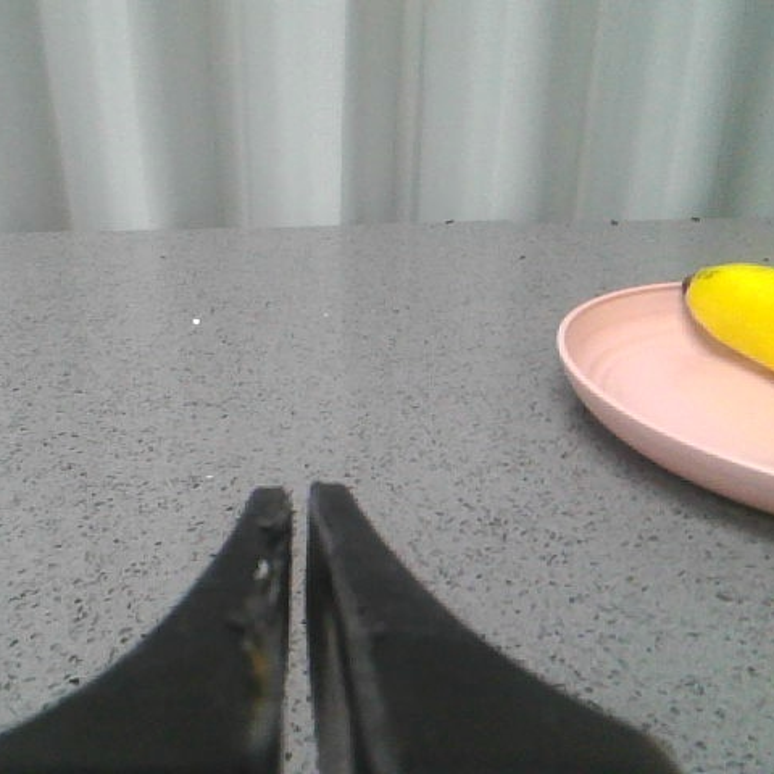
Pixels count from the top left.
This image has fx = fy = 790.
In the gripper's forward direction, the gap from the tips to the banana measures 24 cm.
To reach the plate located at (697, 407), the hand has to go right.
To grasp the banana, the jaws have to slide right.
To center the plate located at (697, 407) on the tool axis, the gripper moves 17 cm right and 7 cm down.
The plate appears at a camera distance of 34 cm.
